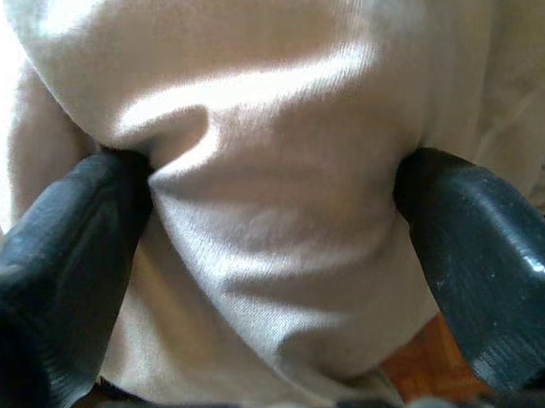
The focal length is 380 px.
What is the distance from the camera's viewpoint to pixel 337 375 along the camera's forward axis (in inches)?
4.12

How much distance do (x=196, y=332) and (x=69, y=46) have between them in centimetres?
7.5

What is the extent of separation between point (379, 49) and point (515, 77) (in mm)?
55

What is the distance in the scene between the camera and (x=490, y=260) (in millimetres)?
63

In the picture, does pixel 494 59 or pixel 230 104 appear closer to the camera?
pixel 230 104

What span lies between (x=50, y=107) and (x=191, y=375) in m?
0.079

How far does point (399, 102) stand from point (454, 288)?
0.037m

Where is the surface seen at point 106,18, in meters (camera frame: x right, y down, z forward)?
(-0.029, -0.032, 0.063)

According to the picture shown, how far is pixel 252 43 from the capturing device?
0.218 ft

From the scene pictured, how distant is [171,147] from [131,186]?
1.2 centimetres

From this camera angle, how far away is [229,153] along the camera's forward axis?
7.0cm

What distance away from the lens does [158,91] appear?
0.231ft

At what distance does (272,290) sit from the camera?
0.083 metres

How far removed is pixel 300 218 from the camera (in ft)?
0.256

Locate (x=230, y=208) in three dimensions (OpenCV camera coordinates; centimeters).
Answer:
(-0.9, 0.1, 7.7)

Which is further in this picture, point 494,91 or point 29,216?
point 494,91

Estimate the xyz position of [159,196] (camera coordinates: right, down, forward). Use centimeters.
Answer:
(-2.5, -0.2, 8.2)

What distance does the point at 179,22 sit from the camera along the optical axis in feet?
0.213

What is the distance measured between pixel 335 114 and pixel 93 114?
0.047m

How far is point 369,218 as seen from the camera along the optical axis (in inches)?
3.38

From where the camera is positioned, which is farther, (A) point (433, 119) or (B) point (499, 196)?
(A) point (433, 119)
